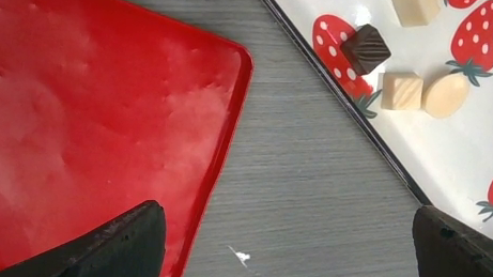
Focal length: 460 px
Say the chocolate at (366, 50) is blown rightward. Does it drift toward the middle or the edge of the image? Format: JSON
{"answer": "the edge"}
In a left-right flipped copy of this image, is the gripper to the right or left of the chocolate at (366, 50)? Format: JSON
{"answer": "right"}
